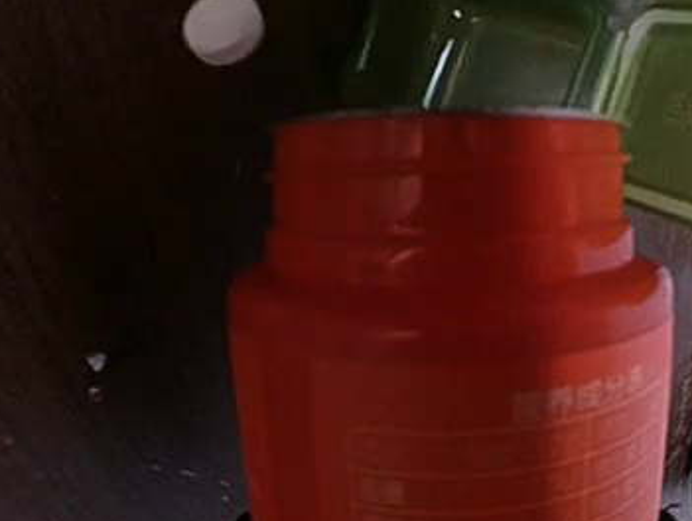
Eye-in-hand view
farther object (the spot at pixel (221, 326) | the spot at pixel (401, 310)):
spot at pixel (221, 326)
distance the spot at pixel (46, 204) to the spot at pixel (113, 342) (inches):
1.0
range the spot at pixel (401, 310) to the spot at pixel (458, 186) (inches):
0.5
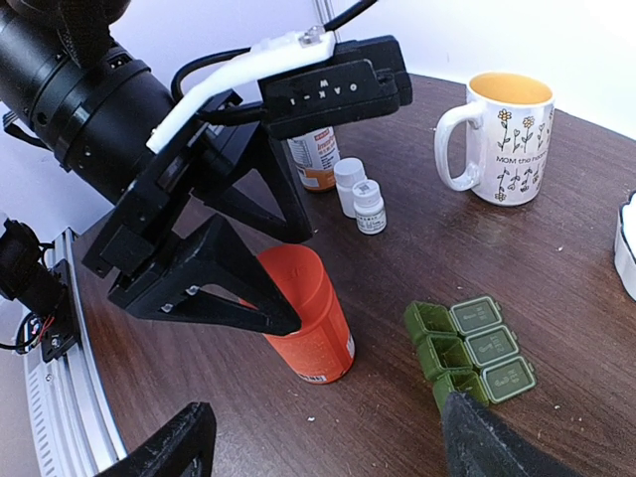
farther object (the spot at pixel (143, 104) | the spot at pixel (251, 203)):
spot at pixel (251, 203)
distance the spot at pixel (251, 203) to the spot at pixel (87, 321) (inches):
12.5
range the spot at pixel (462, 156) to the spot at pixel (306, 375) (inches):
12.6
